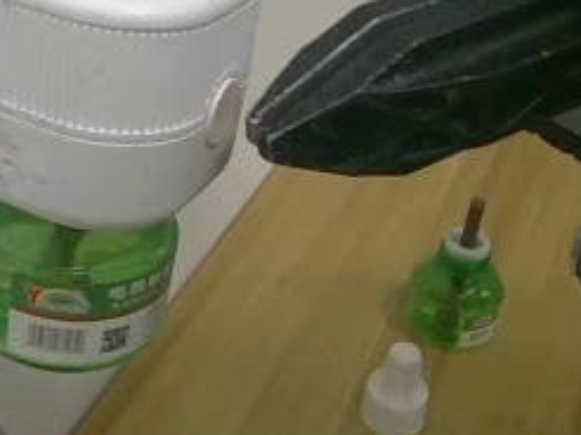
**In a left-to-right scan of the image, is the small white cap at (x=393, y=391) met after or before the midpoint?
A) after B) before**
A

**Poking the small white cap at (x=393, y=391) so it moves toward the image's vertical centre line: left or right side?
A) right B) left**
A

